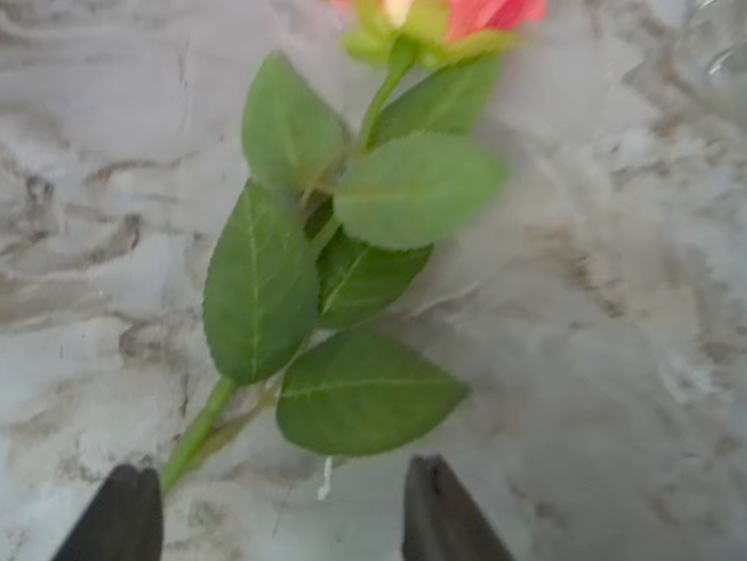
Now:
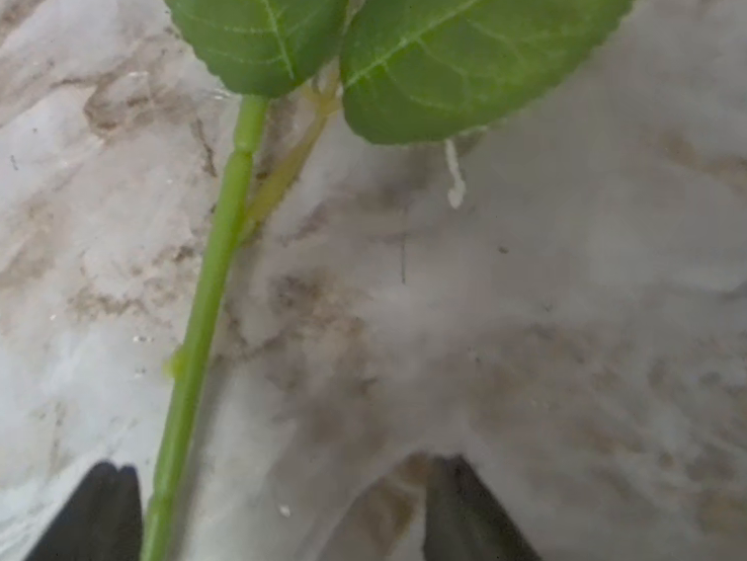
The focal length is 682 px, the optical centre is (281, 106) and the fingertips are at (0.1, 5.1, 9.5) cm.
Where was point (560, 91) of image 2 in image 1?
[400, 451]
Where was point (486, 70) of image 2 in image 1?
[358, 425]
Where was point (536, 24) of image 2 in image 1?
[391, 412]
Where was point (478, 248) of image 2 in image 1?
[324, 531]
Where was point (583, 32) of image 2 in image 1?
[412, 428]
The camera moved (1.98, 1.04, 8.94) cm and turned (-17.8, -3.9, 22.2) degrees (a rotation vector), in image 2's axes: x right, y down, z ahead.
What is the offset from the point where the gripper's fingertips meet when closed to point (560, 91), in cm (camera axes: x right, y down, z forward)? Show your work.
Same point in image 1: (400, 451)
Lens distortion: small, but non-square pixels can throw off triangulation
Depth by eye ≈ 11.7 cm
Right of the camera = (x - centre x) · depth / focal length = (560 - 281) · 11.7 / 682 = 4.8 cm
Down from the camera = (y - centre y) · depth / focal length = (91 - 106) · 11.7 / 682 = -0.3 cm
Offset = (right, down, depth) - fingertips = (4.8, -0.3, 11.7) - (0.1, 5.1, 9.5) = (4.7, -5.4, 2.2) cm
Would the fingertips close on that exact spot? no
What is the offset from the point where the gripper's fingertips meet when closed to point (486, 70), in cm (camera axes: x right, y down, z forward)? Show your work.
Same point in image 1: (358, 425)
Lens distortion: small, but non-square pixels can throw off triangulation
Depth by eye ≈ 9.7 cm
Right of the camera = (x - centre x) · depth / focal length = (486 - 281) · 9.7 / 682 = 2.9 cm
Down from the camera = (y - centre y) · depth / focal length = (70 - 106) · 9.7 / 682 = -0.5 cm
Offset = (right, down, depth) - fingertips = (2.9, -0.5, 9.7) - (0.1, 5.1, 9.5) = (2.8, -5.6, 0.2) cm
Would the fingertips close on that exact spot? no
